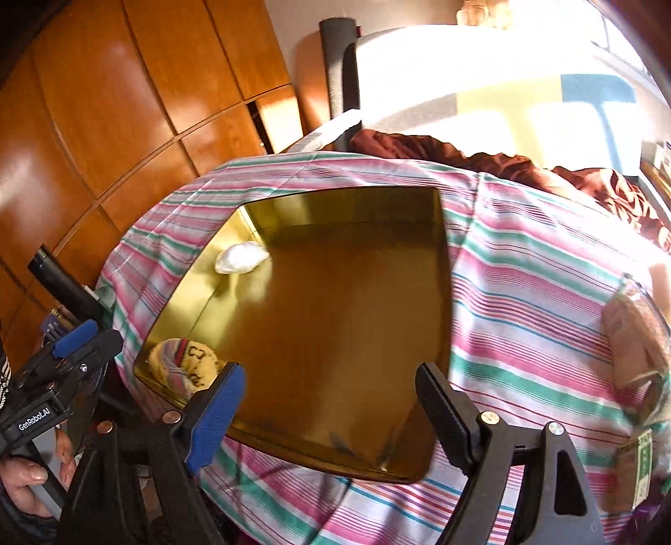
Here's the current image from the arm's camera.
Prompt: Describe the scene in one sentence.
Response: A big shiny gold tray holding a white crumpled wad and a yellow bundle sits on a striped cloth, with black gripper jaws in the foreground and wood panelling behind.

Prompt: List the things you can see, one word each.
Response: tray, cloth, gripper, wad, bundle, panels, hand, pillow, packages

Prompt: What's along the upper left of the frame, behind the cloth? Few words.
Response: glossy brown wood panels

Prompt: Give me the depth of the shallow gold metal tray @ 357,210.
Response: The shallow gold metal tray @ 357,210 has a depth from the camera of 309 millimeters.

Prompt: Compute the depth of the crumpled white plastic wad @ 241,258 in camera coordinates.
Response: Seen from the camera, the crumpled white plastic wad @ 241,258 lies at a depth of 293 millimeters.

